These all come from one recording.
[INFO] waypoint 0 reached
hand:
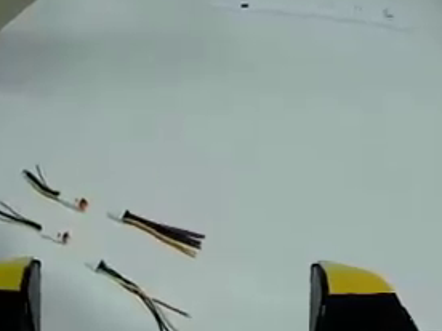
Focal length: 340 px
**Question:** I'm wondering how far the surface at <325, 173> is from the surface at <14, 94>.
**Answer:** ~40.3 centimetres

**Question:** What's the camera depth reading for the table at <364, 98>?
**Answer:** ~31.5 centimetres

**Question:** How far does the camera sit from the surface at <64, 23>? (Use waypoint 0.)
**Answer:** ~50.6 centimetres

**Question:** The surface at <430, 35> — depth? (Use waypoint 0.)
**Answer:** ~36.2 centimetres

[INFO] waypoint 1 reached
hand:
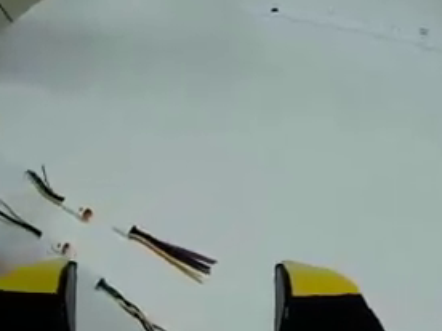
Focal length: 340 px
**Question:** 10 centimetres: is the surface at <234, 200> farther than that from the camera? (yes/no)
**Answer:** Yes

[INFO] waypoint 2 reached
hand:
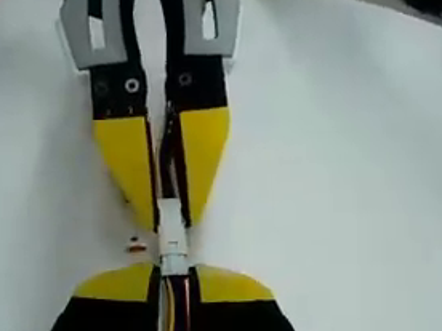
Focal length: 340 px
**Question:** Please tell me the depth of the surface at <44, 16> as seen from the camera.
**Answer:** ~29.1 centimetres

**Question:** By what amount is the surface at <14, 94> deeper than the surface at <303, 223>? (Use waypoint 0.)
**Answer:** ~14.7 centimetres

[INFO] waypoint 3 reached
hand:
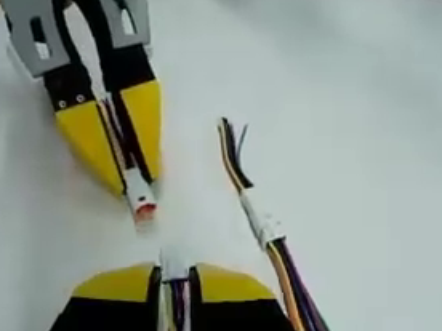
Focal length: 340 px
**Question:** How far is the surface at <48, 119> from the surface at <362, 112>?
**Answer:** ~24.3 centimetres

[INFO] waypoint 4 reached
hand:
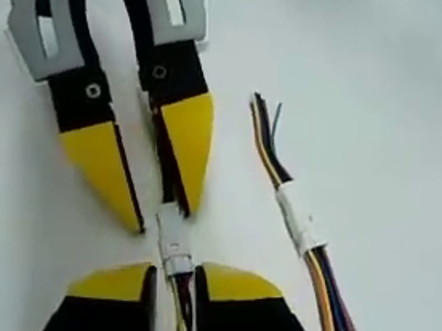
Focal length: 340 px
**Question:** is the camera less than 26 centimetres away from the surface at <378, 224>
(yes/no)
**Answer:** Yes

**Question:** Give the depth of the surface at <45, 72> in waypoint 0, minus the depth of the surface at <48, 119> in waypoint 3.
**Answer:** 20.0 centimetres

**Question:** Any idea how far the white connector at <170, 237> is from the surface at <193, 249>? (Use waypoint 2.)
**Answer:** ~4.1 centimetres

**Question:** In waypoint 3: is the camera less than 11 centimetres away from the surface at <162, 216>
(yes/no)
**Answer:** No

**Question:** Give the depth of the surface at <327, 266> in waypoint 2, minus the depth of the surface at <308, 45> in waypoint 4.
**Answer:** -7.3 centimetres

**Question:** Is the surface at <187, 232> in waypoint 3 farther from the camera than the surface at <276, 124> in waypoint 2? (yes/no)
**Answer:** No

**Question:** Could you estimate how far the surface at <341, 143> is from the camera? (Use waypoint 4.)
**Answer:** ~18.8 centimetres

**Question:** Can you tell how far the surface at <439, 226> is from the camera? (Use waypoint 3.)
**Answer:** ~17.7 centimetres

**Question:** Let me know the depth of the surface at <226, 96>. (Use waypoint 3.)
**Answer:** ~25.6 centimetres

